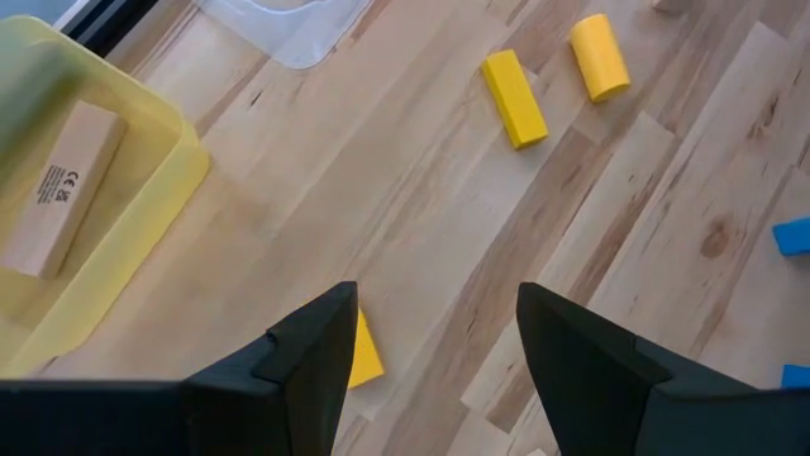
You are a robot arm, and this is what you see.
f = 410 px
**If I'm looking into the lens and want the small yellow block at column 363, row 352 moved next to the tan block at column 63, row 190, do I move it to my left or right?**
Right

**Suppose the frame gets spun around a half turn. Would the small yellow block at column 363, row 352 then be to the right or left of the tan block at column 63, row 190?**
Left

